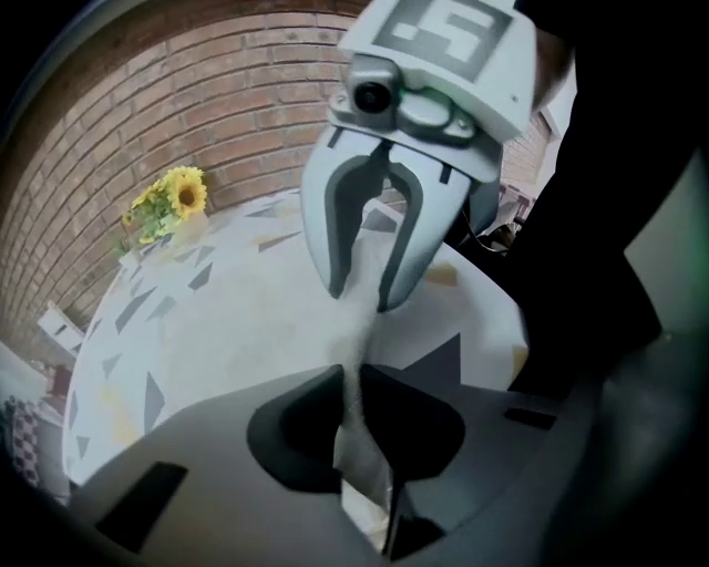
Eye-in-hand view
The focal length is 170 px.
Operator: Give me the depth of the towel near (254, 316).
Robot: 16.4 centimeters
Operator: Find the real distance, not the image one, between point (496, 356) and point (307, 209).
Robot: 20.7 centimeters
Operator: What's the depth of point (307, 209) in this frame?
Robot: 10.1 centimeters
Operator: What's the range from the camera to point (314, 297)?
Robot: 18.0 centimeters
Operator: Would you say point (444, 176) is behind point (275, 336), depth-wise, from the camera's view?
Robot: No
